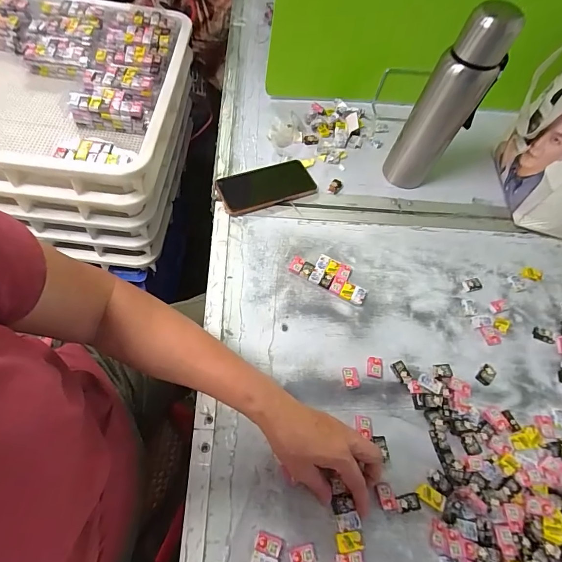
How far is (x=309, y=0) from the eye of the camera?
0.742m

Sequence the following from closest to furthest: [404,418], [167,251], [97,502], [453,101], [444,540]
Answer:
1. [97,502]
2. [444,540]
3. [404,418]
4. [453,101]
5. [167,251]

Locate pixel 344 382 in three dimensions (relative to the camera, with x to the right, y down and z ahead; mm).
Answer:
(79, 132, 507)

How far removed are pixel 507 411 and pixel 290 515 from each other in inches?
11.85

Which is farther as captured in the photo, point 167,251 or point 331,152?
point 167,251

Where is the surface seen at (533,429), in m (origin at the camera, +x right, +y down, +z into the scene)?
(0.310, 0.184, 0.511)

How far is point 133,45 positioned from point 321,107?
1.240 feet

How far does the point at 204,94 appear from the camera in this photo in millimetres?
1465

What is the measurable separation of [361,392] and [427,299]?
0.601 ft

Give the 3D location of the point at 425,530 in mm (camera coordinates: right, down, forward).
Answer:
(154, 272, 441)

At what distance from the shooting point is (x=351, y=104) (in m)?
0.749

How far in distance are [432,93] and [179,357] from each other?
20.42 inches

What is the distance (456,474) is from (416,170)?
0.462 m

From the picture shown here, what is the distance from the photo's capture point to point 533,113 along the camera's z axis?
61.6 centimetres

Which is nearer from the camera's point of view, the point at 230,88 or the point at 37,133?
the point at 37,133

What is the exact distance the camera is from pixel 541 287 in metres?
0.627

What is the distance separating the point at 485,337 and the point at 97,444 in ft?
1.706

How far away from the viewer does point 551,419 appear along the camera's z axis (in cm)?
52.4

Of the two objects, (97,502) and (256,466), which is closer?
(97,502)

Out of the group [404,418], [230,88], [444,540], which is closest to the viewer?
[444,540]

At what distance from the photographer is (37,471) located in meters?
0.238

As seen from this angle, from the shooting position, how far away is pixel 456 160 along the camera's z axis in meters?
0.741

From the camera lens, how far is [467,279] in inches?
24.11
